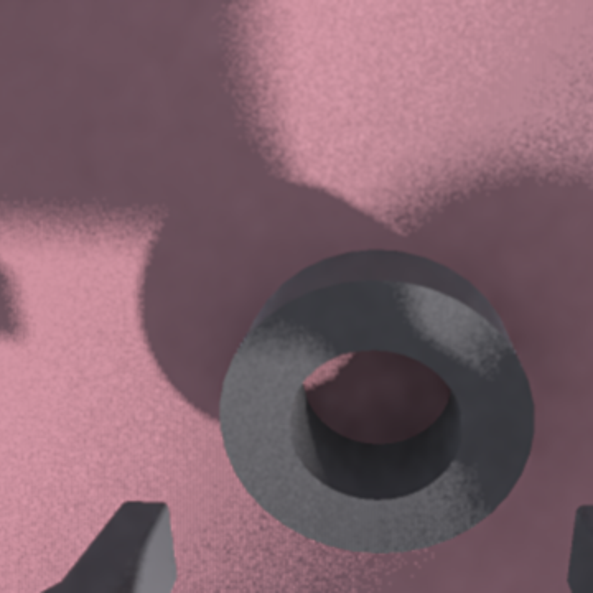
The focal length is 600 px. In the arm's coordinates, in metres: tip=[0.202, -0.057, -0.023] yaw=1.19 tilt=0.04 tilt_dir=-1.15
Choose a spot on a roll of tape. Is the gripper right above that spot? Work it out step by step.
Roll of tape: at (376, 478)
Going straight down, the gripper lands at: (375, 423)
Offset right in the image: about 0.001 m
Offset up in the image: about -0.005 m
Image right, in the arm's axes = (cos(yaw), sin(yaw)) = (cos(1.19), sin(1.19)) = (0.372, 0.928)
Image up, in the arm's axes = (-sin(yaw), cos(yaw)) = (-0.928, 0.372)
Move = offset right * image right + offset up * image up = 0.001 * (0.372, 0.928) + (-0.005) * (-0.928, 0.372) = (0.005, -0.001) m
Target = tip + move = (0.202, -0.057) + (0.005, -0.001) = (0.207, -0.058) m
Distance to move = sqrt(0.005^2 + (-0.001)^2) = 0.005 m
Lined up (within 0.02 m)? 0.005 < 0.02, so yes
